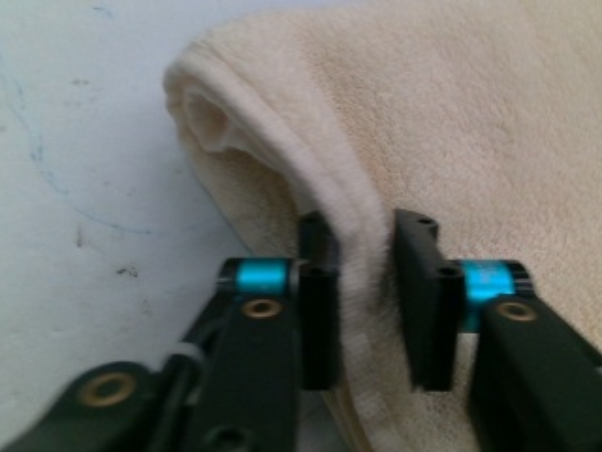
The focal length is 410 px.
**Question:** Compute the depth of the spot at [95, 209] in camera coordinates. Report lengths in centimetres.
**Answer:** 11.2

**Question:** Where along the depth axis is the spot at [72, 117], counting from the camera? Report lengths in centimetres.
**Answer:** 12.4

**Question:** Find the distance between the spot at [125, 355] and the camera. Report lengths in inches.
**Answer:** 3.8

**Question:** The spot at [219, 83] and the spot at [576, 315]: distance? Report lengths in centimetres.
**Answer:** 10.7

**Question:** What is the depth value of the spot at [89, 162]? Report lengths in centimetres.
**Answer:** 11.8

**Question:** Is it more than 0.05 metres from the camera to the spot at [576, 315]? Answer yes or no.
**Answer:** yes

